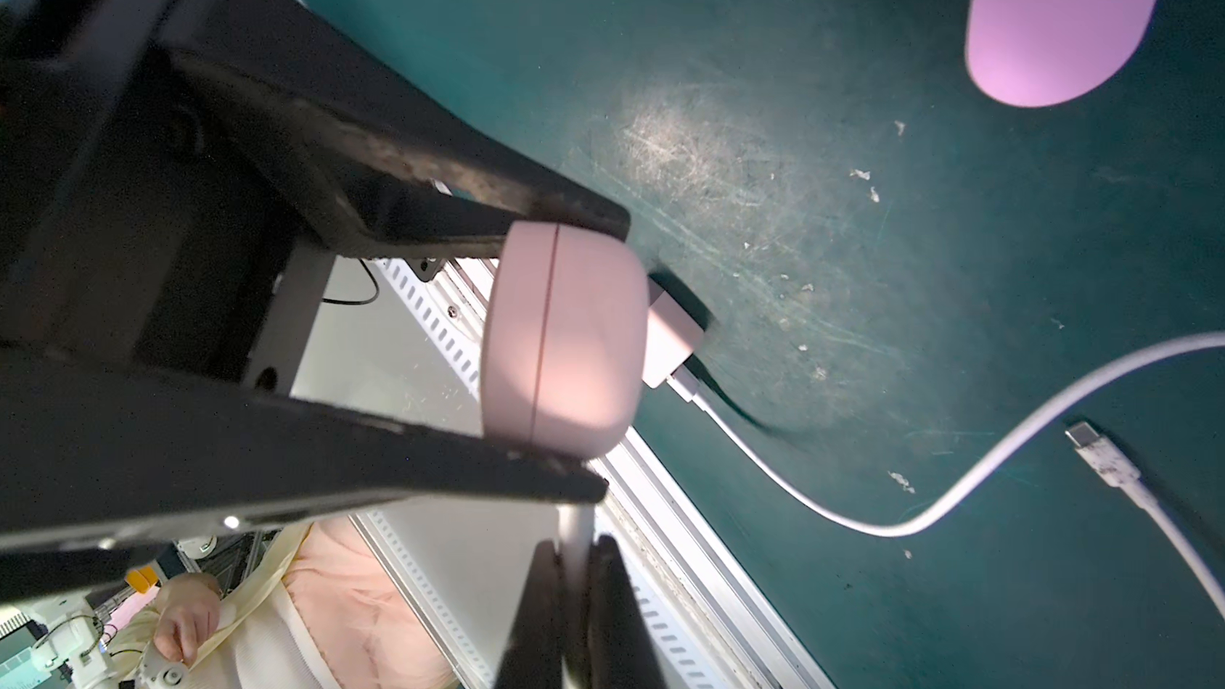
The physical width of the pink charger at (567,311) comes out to three centimetres.
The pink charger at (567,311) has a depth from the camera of eight centimetres.
